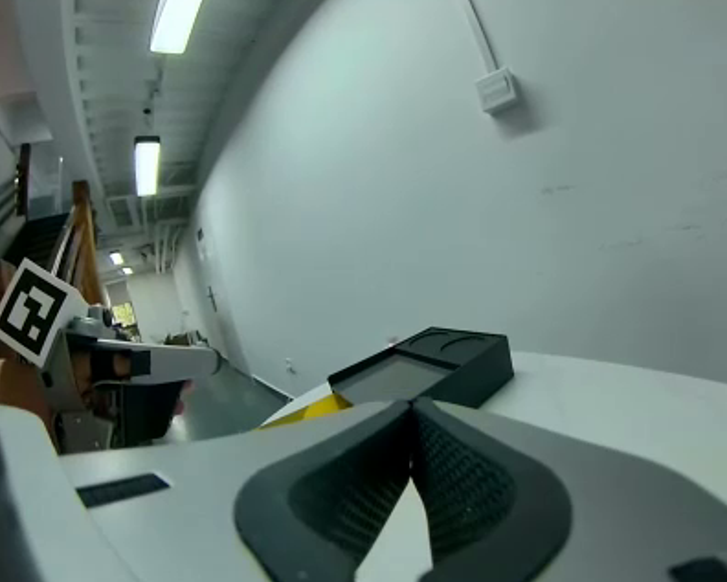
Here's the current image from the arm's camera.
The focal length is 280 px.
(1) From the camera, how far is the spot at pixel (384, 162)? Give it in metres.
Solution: 0.866 metres
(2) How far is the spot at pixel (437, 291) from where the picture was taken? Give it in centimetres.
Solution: 84.3 centimetres
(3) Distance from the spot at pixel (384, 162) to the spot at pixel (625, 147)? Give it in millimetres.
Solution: 697 millimetres
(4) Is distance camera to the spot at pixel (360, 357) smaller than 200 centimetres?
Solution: yes
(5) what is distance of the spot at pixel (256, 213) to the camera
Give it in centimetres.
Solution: 180.0 centimetres
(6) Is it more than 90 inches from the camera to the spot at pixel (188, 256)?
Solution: yes
